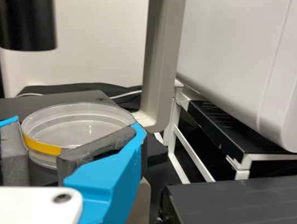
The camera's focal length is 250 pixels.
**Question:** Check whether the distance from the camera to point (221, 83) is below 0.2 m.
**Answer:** no

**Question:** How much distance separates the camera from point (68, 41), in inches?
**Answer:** 26.4

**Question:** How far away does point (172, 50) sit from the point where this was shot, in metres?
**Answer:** 0.246

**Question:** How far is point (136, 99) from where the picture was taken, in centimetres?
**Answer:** 60.6

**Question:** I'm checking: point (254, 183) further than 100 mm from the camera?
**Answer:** yes

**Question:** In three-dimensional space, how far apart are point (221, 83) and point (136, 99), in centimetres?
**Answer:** 32.2

